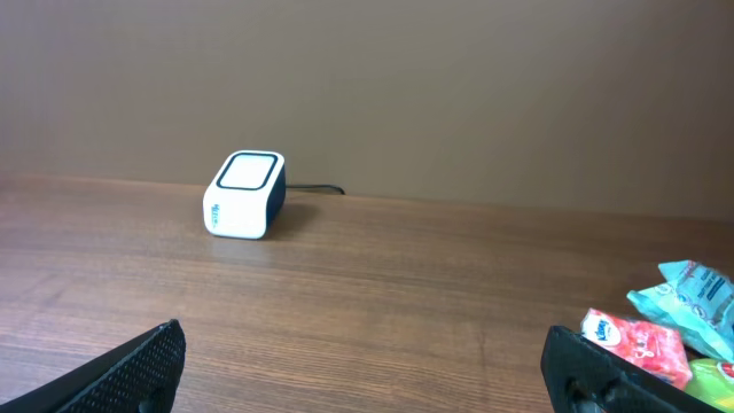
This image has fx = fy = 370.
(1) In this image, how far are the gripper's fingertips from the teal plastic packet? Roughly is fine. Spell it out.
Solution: thirty-seven centimetres
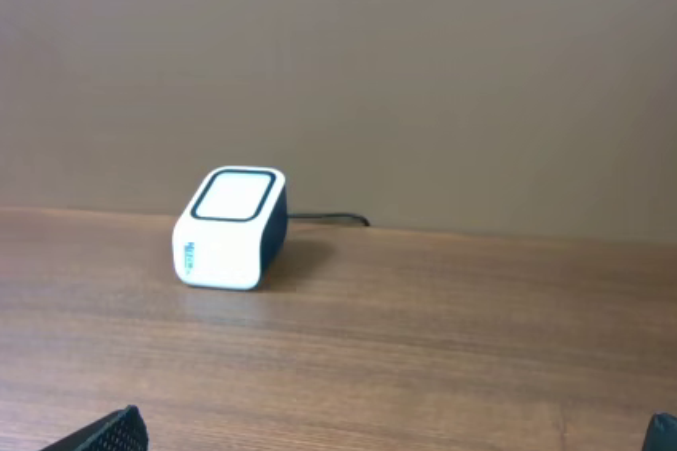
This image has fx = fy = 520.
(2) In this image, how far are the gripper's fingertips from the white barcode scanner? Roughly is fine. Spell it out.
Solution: forty-three centimetres
